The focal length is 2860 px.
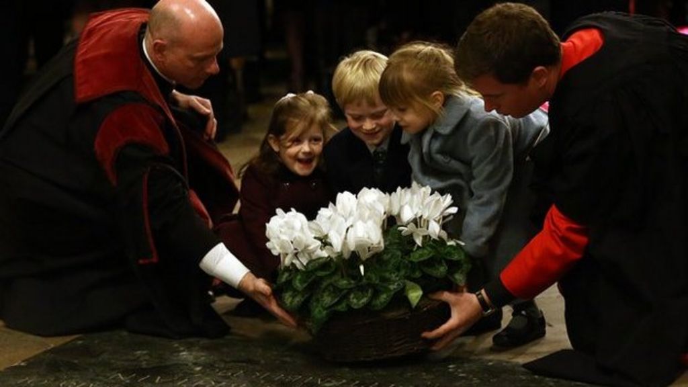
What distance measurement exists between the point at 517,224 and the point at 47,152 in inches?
64.5

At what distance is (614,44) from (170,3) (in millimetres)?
1667

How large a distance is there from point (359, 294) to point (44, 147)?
1.86m

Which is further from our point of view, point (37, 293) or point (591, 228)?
point (37, 293)

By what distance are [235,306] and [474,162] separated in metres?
1.71

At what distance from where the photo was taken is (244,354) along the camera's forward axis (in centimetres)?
870

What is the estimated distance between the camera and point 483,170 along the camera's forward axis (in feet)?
27.8

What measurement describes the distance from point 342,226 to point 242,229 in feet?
5.28

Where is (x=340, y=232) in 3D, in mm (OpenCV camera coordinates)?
(-8, 109, 7930)

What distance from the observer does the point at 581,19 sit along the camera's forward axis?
827 centimetres

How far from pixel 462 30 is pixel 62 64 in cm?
631

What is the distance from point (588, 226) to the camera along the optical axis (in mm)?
7797

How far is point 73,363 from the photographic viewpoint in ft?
28.2

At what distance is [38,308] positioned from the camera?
9.37 metres

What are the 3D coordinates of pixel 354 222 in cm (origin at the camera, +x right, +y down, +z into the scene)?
(3, 8, 801)

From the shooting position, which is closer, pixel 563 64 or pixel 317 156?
pixel 563 64

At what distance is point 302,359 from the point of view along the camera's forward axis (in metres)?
8.57

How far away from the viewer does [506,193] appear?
8.69 metres

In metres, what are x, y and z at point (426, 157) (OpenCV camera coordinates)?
(0.25, -0.11, 8.65)

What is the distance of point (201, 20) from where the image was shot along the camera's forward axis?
8.88m

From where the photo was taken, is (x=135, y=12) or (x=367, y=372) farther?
(x=135, y=12)
